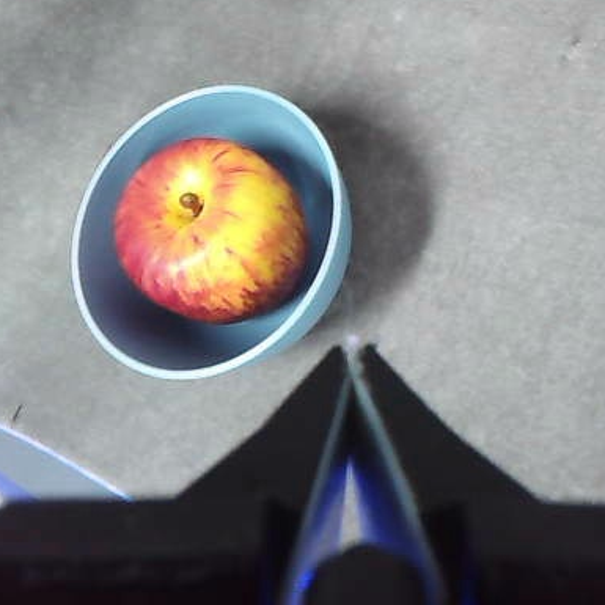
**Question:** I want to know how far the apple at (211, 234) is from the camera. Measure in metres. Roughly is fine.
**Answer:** 0.27 metres.

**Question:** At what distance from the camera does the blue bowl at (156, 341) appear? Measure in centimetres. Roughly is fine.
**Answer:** 29 centimetres.

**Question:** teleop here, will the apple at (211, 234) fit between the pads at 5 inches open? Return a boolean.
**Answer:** True

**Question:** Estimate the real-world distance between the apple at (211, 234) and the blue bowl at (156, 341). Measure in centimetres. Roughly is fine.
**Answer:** 6 centimetres.

